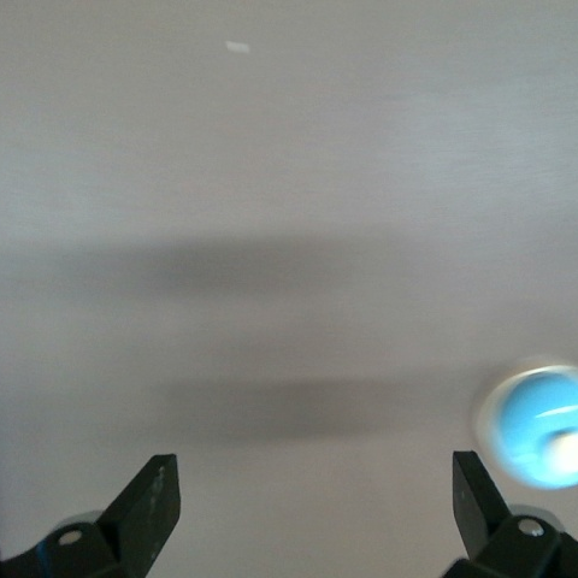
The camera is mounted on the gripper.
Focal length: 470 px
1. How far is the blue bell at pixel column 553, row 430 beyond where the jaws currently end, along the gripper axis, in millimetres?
47 mm
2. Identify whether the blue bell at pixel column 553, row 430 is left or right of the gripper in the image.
right
